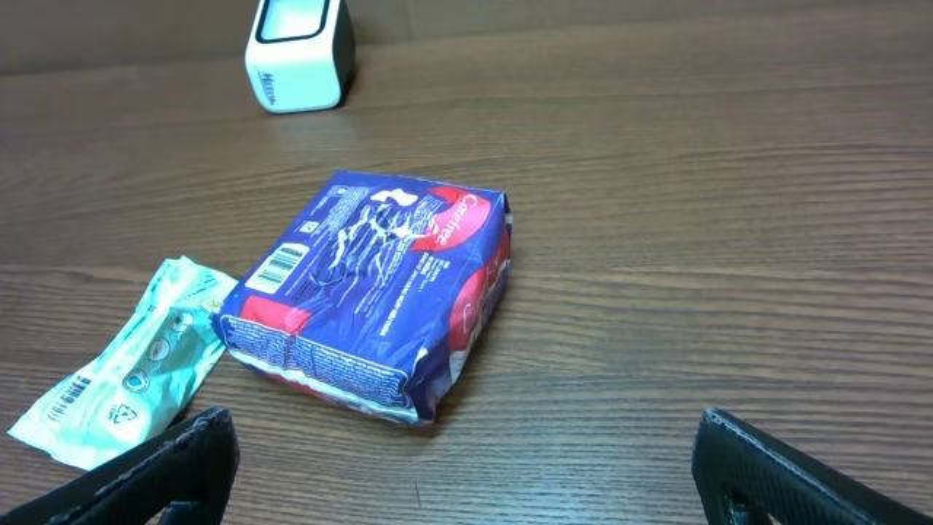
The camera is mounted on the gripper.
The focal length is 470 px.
| the green packet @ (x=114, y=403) sideways correction | 175 mm left. |
| distance, fingertips to the purple pack | 131 mm. |
| remaining stroke from the fingertips to the green packet | 111 mm. |
